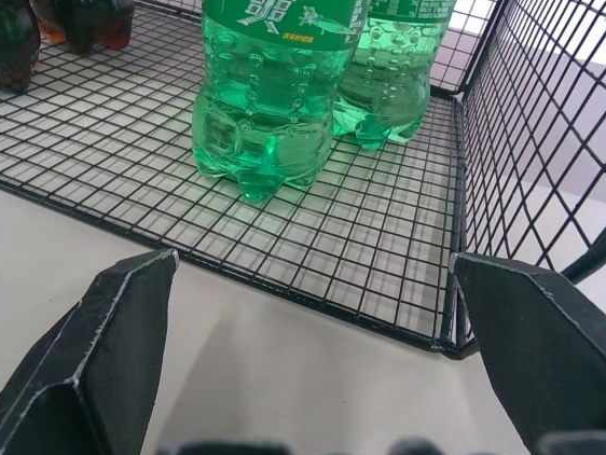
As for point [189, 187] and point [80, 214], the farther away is point [189, 187].
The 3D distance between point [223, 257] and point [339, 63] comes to 0.089 m.
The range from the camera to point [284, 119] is 0.175 m.
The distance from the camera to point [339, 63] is 0.167 m.
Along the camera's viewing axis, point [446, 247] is 0.208 m out.
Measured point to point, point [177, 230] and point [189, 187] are 0.033 m apart.
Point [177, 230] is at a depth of 0.173 m.
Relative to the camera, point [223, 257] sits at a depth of 0.167 m.
